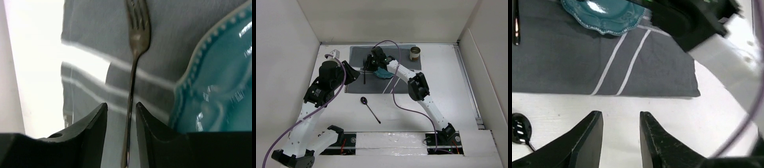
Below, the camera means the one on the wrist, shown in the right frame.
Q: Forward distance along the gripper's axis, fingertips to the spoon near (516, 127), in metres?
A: roughly 0.103m
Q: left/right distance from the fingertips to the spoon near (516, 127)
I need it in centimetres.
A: 15.5cm left
